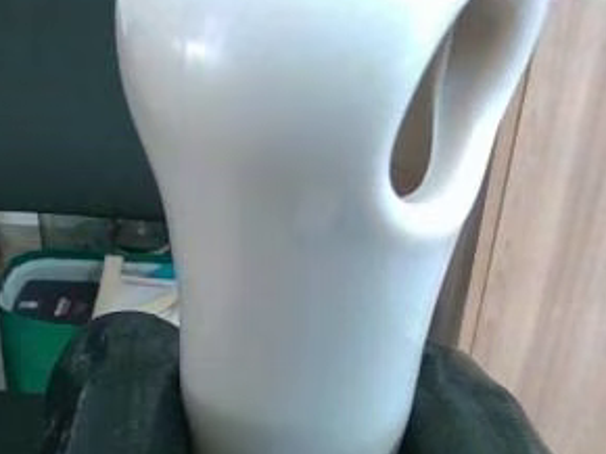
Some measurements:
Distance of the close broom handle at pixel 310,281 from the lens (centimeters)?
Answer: around 6.2 centimeters
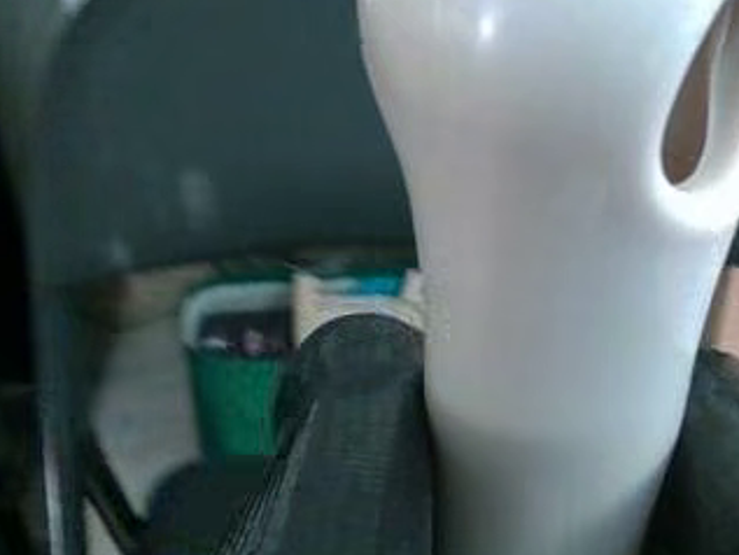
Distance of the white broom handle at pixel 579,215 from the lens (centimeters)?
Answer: around 5.9 centimeters
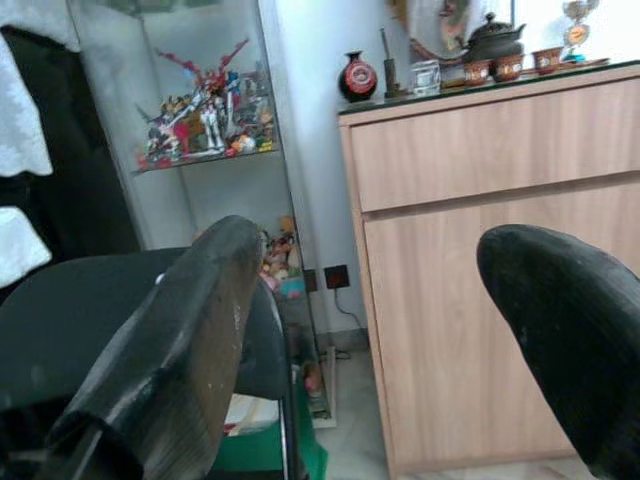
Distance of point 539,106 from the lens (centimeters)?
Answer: around 64.8 centimeters
